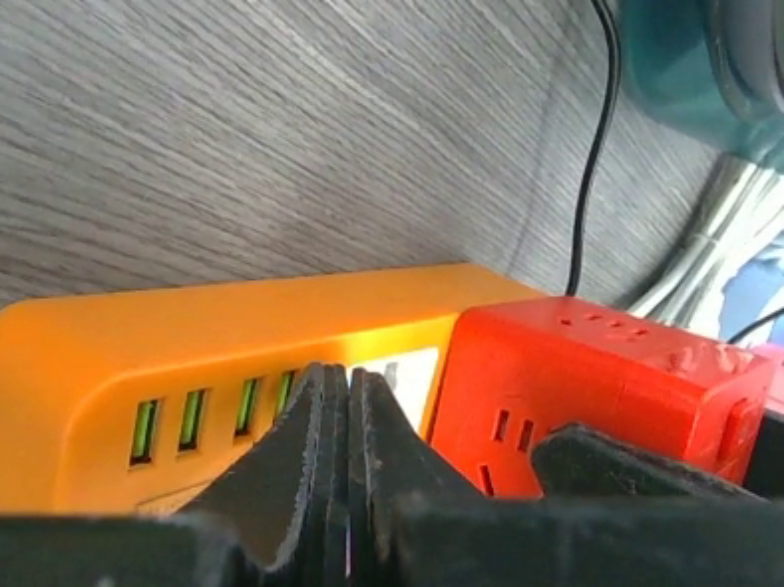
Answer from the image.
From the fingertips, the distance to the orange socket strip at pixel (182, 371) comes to 3.6 centimeters.
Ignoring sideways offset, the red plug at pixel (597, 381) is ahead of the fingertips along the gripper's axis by 0.7 centimeters.
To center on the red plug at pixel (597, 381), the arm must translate right.
